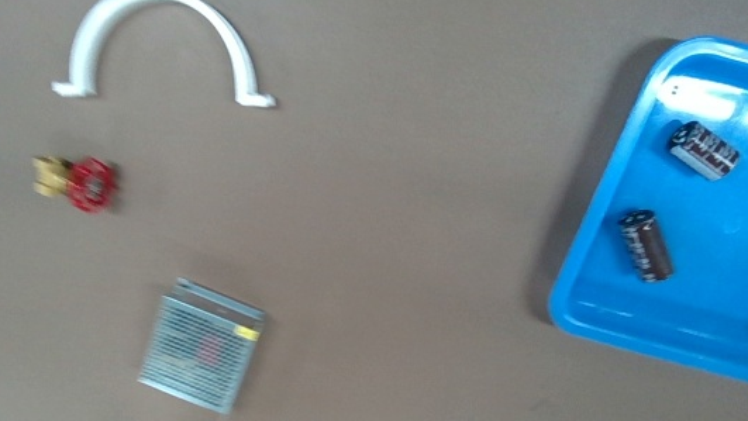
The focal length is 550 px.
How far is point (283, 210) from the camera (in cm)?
53.6
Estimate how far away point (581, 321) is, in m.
0.508
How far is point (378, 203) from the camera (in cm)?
52.3
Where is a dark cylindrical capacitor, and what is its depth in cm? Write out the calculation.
Location: (641, 233)
Edges: (634, 212), (658, 281)
Apparent size = sqrt((658 - 634)**2 + (281 - 212)**2) = 73 px
Real size ~ 6.6 cm
Depth = focal length * real size / apparent size = 550 * 6.6 / 73 = 49.7 cm
